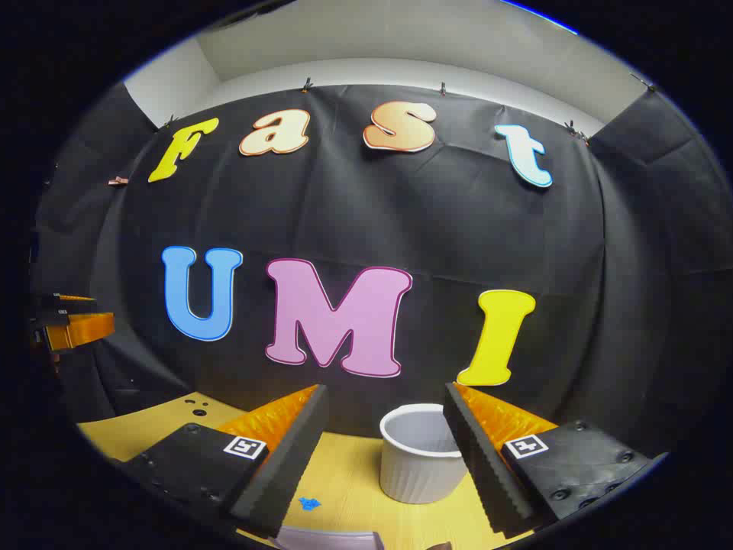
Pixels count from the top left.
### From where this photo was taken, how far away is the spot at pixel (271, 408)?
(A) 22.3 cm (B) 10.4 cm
B

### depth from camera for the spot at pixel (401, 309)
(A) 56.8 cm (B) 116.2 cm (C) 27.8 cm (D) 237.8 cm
A

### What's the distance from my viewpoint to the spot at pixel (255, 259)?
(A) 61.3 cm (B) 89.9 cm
A

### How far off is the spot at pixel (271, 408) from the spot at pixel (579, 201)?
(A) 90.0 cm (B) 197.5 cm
A

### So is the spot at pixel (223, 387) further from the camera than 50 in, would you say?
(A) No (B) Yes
A

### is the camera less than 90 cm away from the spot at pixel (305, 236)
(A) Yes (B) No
A

